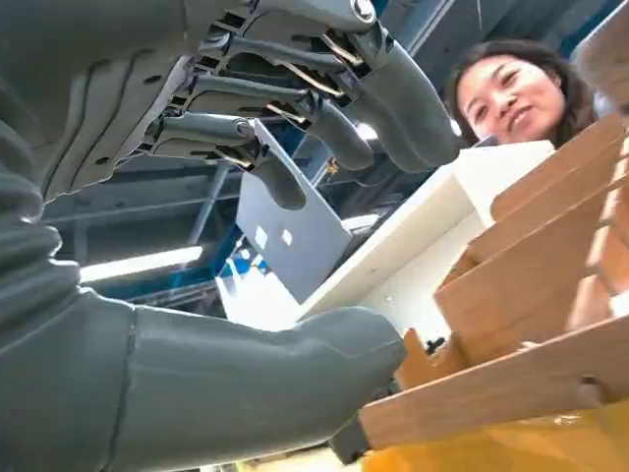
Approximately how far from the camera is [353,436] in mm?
478

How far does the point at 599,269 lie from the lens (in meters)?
0.106

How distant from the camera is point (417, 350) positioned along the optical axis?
0.187 meters

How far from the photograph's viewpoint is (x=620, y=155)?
0.527 ft

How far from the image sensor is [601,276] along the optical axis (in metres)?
0.105

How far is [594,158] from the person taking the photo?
0.562ft
